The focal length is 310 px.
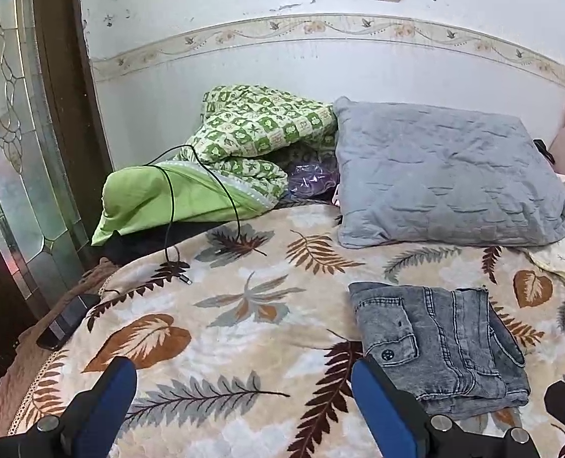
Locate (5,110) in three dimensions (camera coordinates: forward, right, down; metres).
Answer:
(0.581, -0.770, -0.397)

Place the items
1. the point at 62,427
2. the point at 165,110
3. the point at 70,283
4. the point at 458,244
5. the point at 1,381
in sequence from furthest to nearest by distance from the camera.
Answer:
the point at 165,110, the point at 70,283, the point at 458,244, the point at 1,381, the point at 62,427

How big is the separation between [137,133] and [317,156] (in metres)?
0.736

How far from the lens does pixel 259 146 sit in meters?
0.713

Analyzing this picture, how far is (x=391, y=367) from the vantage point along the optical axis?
12.11 inches

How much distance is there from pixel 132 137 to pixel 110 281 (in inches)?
32.29

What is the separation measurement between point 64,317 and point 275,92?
816mm

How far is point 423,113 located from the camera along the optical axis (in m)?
0.704

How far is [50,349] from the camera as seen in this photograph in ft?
1.224

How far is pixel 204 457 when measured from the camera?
0.818ft

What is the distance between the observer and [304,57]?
3.035 ft

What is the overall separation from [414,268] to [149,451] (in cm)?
53.9

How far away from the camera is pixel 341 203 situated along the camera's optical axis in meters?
0.689

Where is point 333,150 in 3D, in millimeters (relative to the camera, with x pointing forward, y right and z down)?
(835, 145, -220)

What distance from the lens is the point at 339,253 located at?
61.8cm

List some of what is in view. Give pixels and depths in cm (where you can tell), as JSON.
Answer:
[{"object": "leaf-patterned bedspread", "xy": [243, 384], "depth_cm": 33.6}, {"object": "black cable", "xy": [173, 201]}, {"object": "green patterned quilt", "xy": [243, 142], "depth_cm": 69.3}, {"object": "blue-grey quilted pillow", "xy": [450, 177], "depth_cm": 61.2}]

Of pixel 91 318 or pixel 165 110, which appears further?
pixel 165 110

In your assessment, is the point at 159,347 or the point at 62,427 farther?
the point at 159,347
